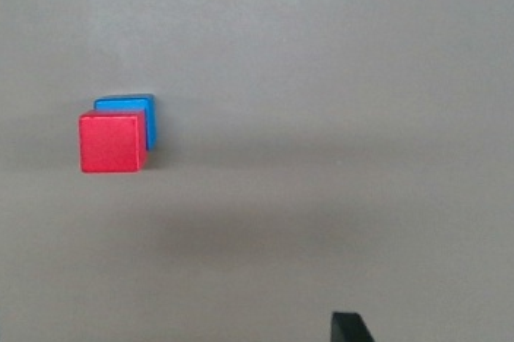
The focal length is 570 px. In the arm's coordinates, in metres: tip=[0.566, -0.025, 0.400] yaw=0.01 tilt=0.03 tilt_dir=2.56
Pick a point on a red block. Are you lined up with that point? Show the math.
Red block: at (113, 141)
Going straight down, the gripper lands at: (203, 138)
Error right in the image ≈ -0.072 m
Error up in the image ≈ 0.012 m
Image right, in the arm's axes = (cos(yaw), sin(yaw)) = (cos(0.01), sin(0.01)) = (1.000, 0.010)
Image up, in the arm's axes = (-sin(yaw), cos(yaw)) = (-0.010, 1.000)
Move = error right × image right + error up × image up = -0.072 × (1.000, 0.010) + 0.012 × (-0.010, 1.000) = (-0.072, 0.011) m
Goal = tip + move = (0.566, -0.025) + (-0.072, 0.011) = (0.494, -0.014) m
Distance to move = √((-0.072)² + 0.011²) = 0.073 m
Lined up (within 0.02 m)? 0.073 ≥ 0.02, so no
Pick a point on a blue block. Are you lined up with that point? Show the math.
Blue block: at (132, 104)
Going straight down, the gripper lands at: (203, 138)
Error right in the image ≈ -0.064 m
Error up in the image ≈ 0.038 m
Image right, in the arm's axes = (cos(yaw), sin(yaw)) = (cos(0.01), sin(0.01)) = (1.000, 0.010)
Image up, in the arm's axes = (-sin(yaw), cos(yaw)) = (-0.010, 1.000)
Move = error right × image right + error up × image up = -0.064 × (1.000, 0.010) + 0.038 × (-0.010, 1.000) = (-0.064, 0.037) m
Goal = tip + move = (0.566, -0.025) + (-0.064, 0.037) = (0.502, 0.012) m
Distance to move = √((-0.064)² + 0.037²) = 0.074 m
Lined up (within 0.02 m)? 0.074 ≥ 0.02, so no
